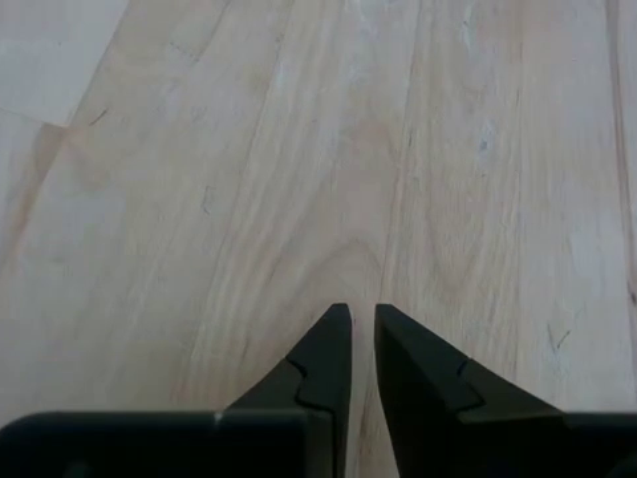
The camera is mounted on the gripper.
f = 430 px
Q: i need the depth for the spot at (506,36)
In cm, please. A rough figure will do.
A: 17 cm
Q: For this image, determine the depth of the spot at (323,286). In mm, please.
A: 114 mm
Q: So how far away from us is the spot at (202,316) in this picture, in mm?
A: 102 mm
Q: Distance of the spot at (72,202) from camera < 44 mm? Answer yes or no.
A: no
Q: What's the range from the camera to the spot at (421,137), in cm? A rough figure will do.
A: 14 cm
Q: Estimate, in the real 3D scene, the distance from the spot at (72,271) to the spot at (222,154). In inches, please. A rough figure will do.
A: 2 in
